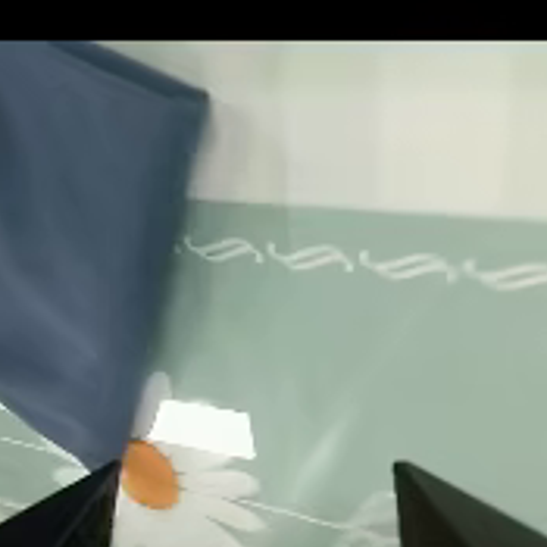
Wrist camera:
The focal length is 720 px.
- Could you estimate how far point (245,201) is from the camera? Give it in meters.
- Close to 0.283 meters.
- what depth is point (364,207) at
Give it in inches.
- The depth is 10.4 inches.
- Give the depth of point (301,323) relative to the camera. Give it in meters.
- Depth: 0.287 meters.
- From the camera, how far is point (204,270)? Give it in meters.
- Maybe 0.299 meters.
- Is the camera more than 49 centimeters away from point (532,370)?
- no
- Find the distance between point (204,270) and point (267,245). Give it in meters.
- ~0.032 meters
